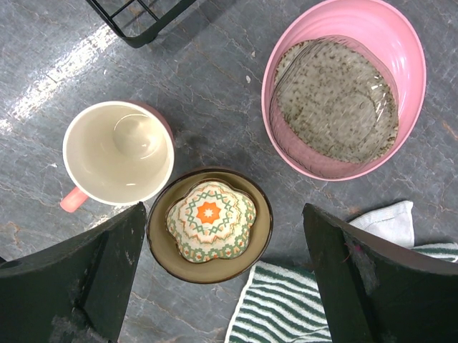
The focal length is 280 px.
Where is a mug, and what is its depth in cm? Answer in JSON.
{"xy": [118, 148], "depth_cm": 30.4}
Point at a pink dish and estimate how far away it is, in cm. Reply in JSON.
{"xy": [371, 21], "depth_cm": 30.3}
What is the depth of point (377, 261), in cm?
7.7
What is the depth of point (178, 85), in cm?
30.4
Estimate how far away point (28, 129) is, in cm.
29.0
